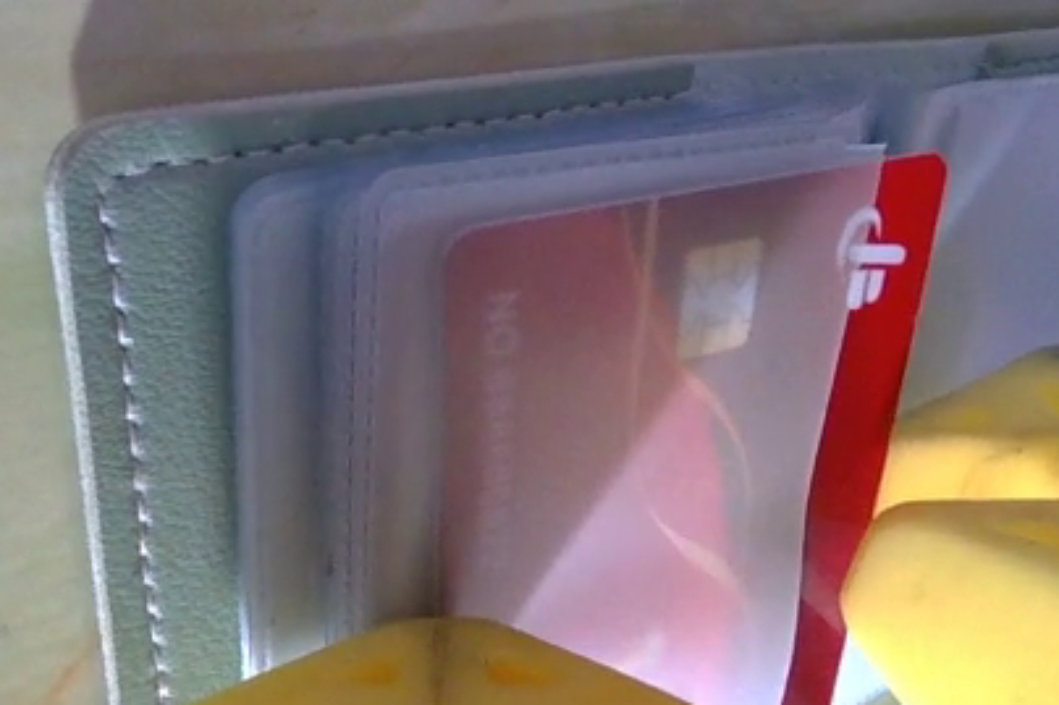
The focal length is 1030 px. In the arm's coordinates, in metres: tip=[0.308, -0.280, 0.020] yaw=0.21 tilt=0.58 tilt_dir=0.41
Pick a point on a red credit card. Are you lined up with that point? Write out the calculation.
Red credit card: at (892, 315)
Spot straight below the gripper: (439, 609)
Gap right in the image ≈ 0.054 m
Gap up in the image ≈ 0.019 m
Image right, in the arm's axes = (cos(yaw), sin(yaw)) = (cos(0.21), sin(0.21)) = (0.978, 0.208)
Image up, in the arm's axes = (-sin(yaw), cos(yaw)) = (-0.208, 0.978)
Move = gap right × image right + gap up × image up = 0.054 × (0.978, 0.208) + 0.019 × (-0.208, 0.978) = (0.049, 0.030) m
New position = tip + move = (0.308, -0.280) + (0.049, 0.030) = (0.357, -0.250) m
Length of the move = √(0.049² + 0.030²) = 0.057 m
Lined up (within 0.02 m)? 0.057 ≥ 0.02, so no
